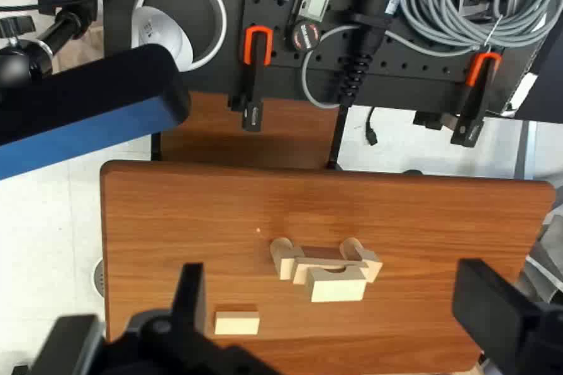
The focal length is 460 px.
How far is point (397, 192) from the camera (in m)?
0.606
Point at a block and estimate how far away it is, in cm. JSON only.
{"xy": [333, 287], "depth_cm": 54.6}
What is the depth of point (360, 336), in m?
0.753
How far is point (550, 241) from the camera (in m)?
0.957
